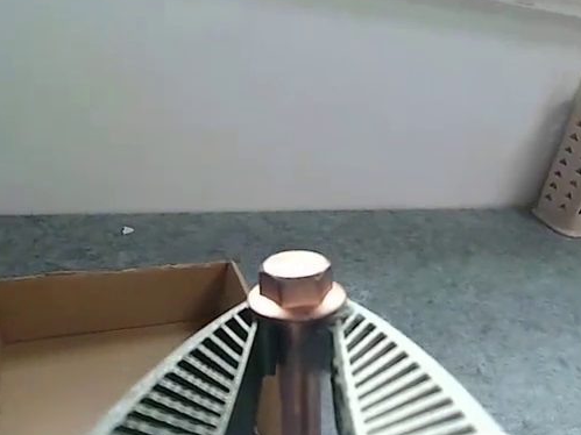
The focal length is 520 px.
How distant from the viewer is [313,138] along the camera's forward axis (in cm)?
52.4

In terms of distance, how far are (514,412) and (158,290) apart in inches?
10.18

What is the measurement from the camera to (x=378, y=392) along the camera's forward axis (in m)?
0.09

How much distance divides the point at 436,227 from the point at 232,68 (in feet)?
0.93

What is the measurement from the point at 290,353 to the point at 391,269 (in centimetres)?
39.0

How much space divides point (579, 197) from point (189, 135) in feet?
1.48

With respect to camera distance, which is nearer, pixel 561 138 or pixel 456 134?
pixel 456 134

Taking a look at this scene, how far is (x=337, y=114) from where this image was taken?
519mm

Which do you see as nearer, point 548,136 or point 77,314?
point 77,314

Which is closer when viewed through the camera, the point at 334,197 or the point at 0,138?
the point at 0,138

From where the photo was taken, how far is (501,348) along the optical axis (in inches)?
16.40

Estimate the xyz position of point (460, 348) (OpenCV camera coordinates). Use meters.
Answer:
(0.134, 0.103, 0.408)

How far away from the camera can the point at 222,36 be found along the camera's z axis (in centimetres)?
44.7

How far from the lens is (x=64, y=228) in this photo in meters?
0.46

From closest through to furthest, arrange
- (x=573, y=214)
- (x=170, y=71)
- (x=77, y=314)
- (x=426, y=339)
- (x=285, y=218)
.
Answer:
(x=77, y=314) < (x=426, y=339) < (x=170, y=71) < (x=285, y=218) < (x=573, y=214)

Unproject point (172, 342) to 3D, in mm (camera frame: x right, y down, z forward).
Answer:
(-80, 86, 362)

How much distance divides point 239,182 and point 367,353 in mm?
430

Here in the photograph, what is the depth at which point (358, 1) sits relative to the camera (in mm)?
466

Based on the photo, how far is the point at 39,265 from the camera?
0.41 m

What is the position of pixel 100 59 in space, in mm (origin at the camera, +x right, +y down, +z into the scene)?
(-150, -125, 427)

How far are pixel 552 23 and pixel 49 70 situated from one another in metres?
0.48

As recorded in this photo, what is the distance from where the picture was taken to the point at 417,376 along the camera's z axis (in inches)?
3.74

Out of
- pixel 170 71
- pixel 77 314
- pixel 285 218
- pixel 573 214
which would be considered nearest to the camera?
pixel 77 314
